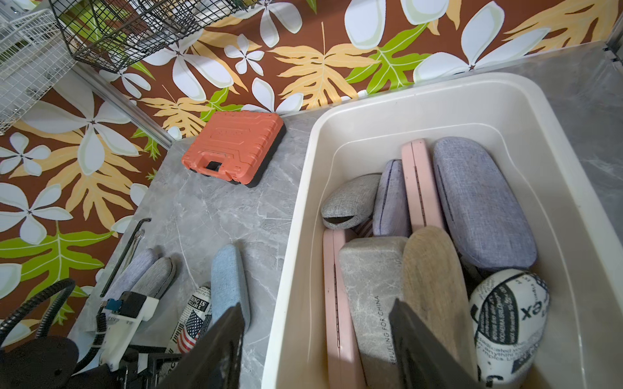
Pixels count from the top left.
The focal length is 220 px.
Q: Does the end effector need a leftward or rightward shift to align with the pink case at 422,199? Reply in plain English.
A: With the gripper as reference, the pink case at 422,199 sits to the right.
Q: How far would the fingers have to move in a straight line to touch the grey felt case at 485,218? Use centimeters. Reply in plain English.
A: Measured from the fingertips, the grey felt case at 485,218 is 19.4 centimeters away.
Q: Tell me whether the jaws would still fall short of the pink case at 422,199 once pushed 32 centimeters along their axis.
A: No
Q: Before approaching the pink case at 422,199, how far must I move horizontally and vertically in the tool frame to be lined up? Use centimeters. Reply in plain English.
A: The sideways and vertical offset from the gripper's axis to the pink case at 422,199 is 12.4 centimeters to the right and 2.6 centimeters down.
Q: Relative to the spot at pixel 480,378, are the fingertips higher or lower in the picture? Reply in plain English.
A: In the picture, the fingertips appear higher than the spot at pixel 480,378.
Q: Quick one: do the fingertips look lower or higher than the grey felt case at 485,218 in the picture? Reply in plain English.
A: In the picture, the fingertips appear lower than the grey felt case at 485,218.
